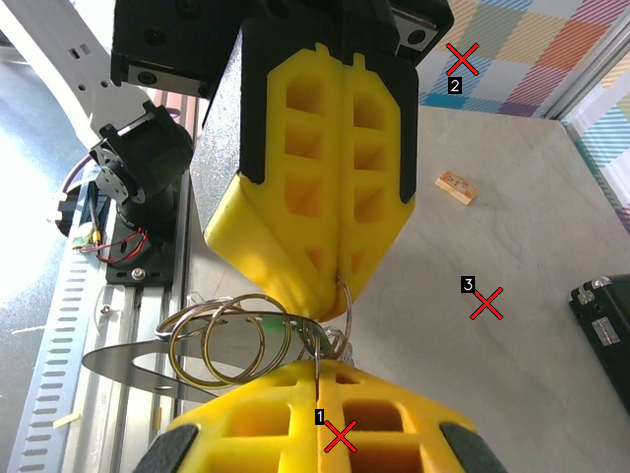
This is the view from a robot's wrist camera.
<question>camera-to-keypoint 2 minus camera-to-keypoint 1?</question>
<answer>approximately 25.4 in</answer>
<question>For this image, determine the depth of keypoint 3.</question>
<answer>approximately 20.2 in</answer>
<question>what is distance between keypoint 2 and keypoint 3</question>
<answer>approximately 18.0 in</answer>
